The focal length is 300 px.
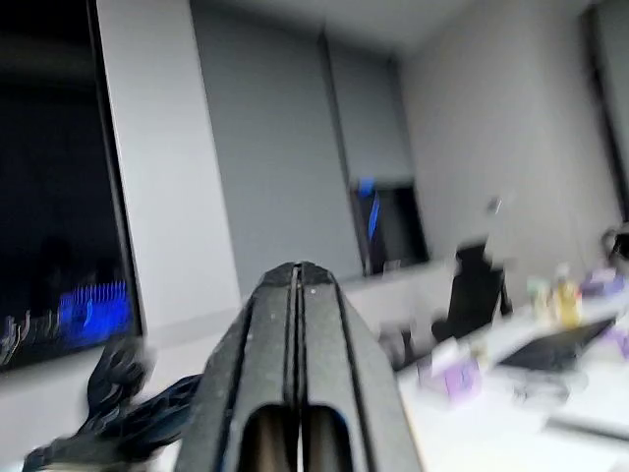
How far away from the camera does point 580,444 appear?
45.6 cm

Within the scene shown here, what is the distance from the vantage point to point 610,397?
547mm

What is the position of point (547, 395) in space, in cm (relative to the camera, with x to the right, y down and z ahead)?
(48.6, 29.0, 60.3)

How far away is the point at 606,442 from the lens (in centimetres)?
44.6

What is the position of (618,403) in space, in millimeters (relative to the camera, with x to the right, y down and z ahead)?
(560, 272, 524)

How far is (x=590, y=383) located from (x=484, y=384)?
7.79 inches

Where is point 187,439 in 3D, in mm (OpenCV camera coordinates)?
(-22, 34, 54)

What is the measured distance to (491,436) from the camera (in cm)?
52.4

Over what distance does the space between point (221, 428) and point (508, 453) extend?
613 millimetres

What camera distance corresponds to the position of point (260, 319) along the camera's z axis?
68 millimetres

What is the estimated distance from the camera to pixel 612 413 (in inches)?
19.81

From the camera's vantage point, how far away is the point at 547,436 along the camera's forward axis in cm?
49.4

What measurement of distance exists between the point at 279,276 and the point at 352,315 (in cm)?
2.3

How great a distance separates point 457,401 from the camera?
653 mm

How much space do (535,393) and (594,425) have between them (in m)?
0.130

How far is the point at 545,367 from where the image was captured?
0.713m

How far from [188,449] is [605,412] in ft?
2.471
